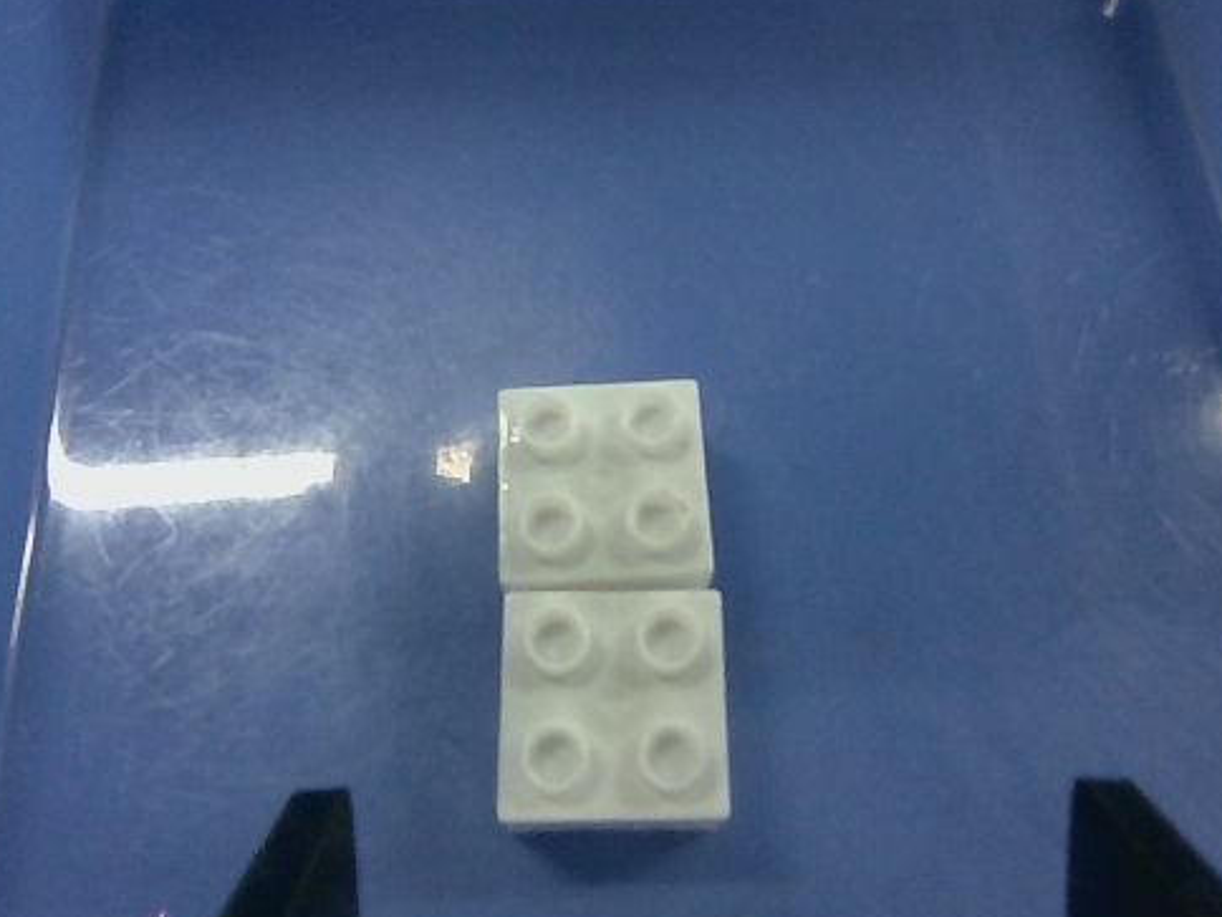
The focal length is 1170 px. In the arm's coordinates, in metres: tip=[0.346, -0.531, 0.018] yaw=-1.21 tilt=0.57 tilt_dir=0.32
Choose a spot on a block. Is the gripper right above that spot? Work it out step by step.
Block: at (609, 673)
Spot straight below the gripper: (706, 821)
Error right in the picture ≈ -0.013 m
Error up in the picture ≈ 0.021 m
Picture right, in the arm's axes = (cos(yaw), sin(yaw)) = (cos(-1.21), sin(-1.21)) = (0.353, -0.936)
Picture up, in the arm's axes = (-sin(yaw), cos(yaw)) = (0.936, 0.353)
Move = error right * picture right + error up * picture up = -0.013 * (0.353, -0.936) + 0.021 * (0.936, 0.353) = (0.015, 0.020) m
Target = tip + move = (0.346, -0.531) + (0.015, 0.020) = (0.361, -0.511) m
Length of the move = sqrt(0.015^2 + 0.020^2) = 0.025 m
Lined up (within 0.02 m)? 0.025 >= 0.02, so no
